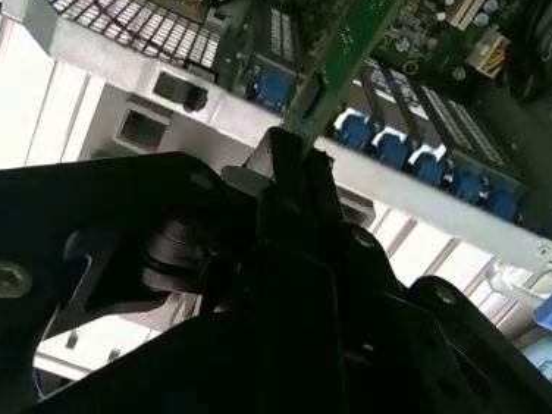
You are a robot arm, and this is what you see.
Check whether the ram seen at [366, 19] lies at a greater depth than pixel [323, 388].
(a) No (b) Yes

b

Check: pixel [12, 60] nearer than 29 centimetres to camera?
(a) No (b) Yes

a

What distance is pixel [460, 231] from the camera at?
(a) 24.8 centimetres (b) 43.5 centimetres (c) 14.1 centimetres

a

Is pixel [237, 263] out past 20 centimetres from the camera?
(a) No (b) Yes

a

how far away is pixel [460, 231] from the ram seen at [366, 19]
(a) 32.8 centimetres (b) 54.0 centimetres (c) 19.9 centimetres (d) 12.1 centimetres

d

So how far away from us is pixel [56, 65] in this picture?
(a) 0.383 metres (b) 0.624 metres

a

